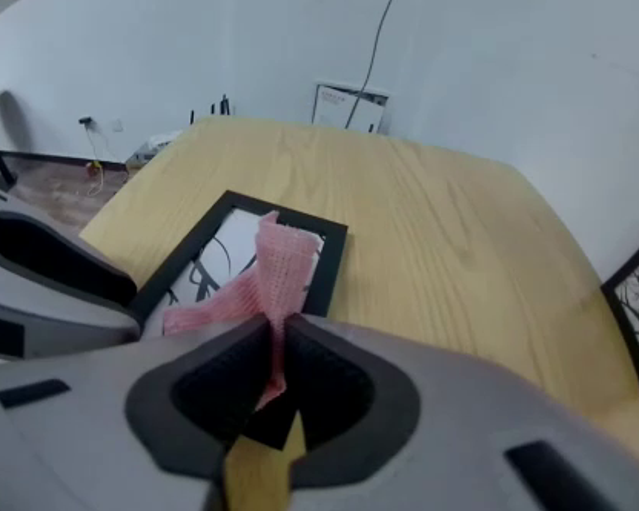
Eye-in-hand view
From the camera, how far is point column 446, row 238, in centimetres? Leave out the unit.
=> 22.2
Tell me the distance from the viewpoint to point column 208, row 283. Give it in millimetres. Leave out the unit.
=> 141
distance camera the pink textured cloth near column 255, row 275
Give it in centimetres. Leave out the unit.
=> 11.3
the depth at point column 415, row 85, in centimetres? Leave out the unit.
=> 71.5
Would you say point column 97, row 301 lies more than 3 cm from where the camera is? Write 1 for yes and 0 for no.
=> 1
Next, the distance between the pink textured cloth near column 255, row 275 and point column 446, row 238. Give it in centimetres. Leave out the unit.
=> 19.1
